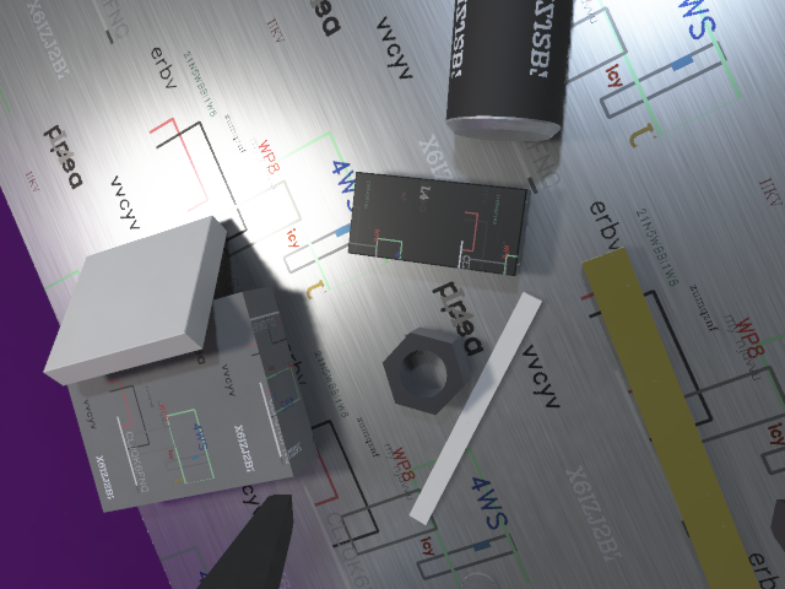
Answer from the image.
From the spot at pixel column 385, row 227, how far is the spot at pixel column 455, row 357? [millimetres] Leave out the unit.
74

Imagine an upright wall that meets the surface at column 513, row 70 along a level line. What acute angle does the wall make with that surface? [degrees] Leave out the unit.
76

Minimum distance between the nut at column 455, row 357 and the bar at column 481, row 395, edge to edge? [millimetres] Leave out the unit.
4

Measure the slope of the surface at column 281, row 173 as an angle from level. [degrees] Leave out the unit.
0

